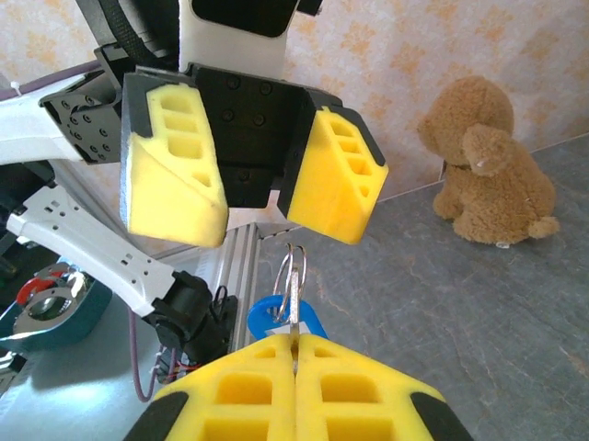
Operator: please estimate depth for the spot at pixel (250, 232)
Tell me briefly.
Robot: Roughly 0.794 m from the viewpoint.
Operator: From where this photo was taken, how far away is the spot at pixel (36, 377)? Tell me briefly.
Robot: 0.687 m or so.
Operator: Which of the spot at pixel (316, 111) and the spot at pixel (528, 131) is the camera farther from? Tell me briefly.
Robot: It's the spot at pixel (528, 131).
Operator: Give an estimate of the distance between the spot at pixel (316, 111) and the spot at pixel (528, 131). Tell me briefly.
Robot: Around 0.703 m.
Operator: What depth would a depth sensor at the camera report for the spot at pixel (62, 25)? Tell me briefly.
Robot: 0.580 m.
